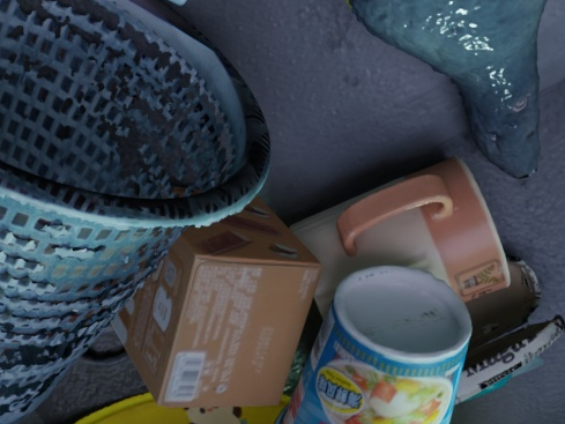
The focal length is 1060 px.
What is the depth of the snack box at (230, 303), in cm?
60.2
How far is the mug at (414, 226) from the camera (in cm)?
60.3
